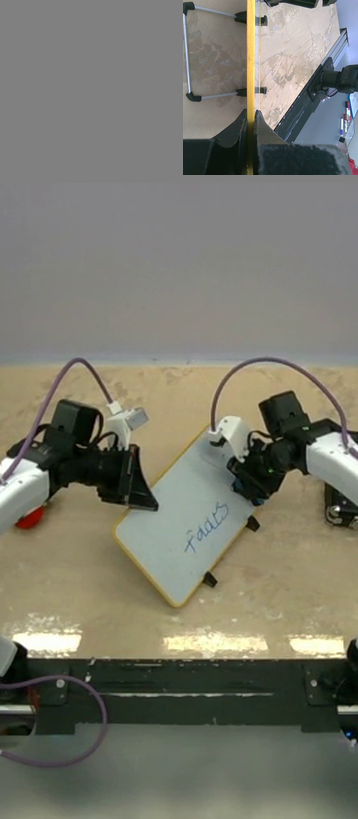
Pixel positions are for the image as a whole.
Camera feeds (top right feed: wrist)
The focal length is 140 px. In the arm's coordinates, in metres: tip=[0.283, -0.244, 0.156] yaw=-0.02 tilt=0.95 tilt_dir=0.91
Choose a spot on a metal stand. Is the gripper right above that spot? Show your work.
Metal stand: pixel (187, 54)
Where the gripper would land: (203, 93)
Error right in the picture ≈ -0.025 m
Error up in the picture ≈ 0.068 m
Picture right, in the arm's axes = (cos(yaw), sin(yaw)) = (cos(-0.02), sin(-0.02)) = (1.000, -0.020)
Picture up, in the arm's axes = (-sin(yaw), cos(yaw)) = (0.020, 1.000)
Move = error right · picture right + error up · picture up = -0.025 · (1.000, -0.020) + 0.068 · (0.020, 1.000) = (-0.024, 0.069) m
Goal = tip + move = (0.283, -0.244) + (-0.024, 0.069) = (0.259, -0.175) m
Length of the move = √((-0.024)² + 0.069²) = 0.073 m
Lined up (within 0.02 m)? 0.073 ≥ 0.02, so no
